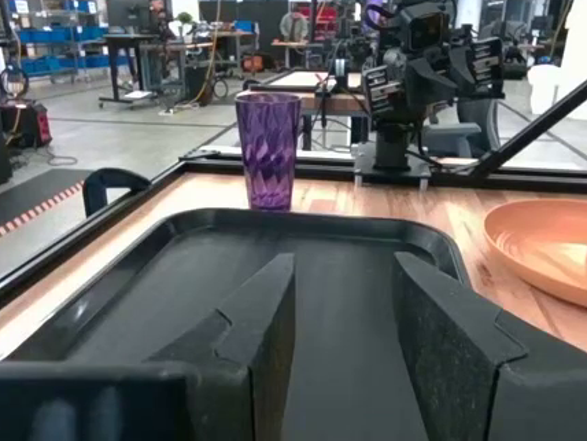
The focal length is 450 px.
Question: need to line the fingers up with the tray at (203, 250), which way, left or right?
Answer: left

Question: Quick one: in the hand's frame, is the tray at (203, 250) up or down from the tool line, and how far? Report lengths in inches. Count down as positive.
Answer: 7.0

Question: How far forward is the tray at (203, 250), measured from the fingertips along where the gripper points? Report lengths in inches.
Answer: 14.5

